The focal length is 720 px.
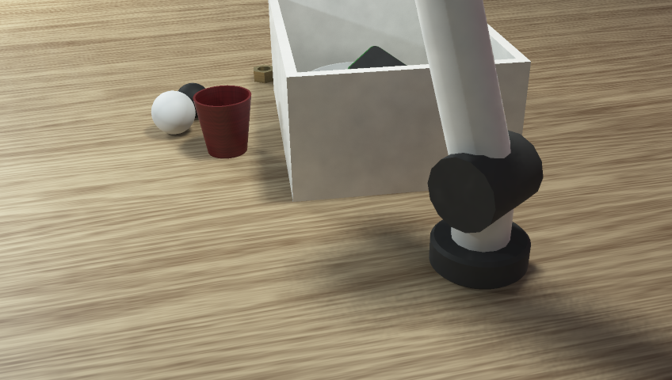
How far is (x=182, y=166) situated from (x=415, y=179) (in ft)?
1.095

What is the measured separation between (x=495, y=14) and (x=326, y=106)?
94.6cm

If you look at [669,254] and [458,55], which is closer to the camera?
[458,55]

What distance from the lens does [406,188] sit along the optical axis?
0.942 metres

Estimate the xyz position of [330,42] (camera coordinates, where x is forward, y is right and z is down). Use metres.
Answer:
(1.232, -0.009, -0.254)

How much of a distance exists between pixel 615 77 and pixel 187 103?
768 mm

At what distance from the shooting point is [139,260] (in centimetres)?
81.7

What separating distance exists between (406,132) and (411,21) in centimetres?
39.9

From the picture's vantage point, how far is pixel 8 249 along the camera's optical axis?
2.760ft

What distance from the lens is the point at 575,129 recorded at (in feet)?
3.638

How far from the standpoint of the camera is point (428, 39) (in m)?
0.700

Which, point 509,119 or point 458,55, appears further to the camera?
point 509,119

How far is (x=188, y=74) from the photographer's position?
1.354 m

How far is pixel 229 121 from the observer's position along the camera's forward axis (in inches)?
39.56

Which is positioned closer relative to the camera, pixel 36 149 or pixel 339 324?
pixel 339 324

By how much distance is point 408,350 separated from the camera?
67.9 cm

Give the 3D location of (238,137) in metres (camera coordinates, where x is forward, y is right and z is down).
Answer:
(1.027, -0.140, -0.075)
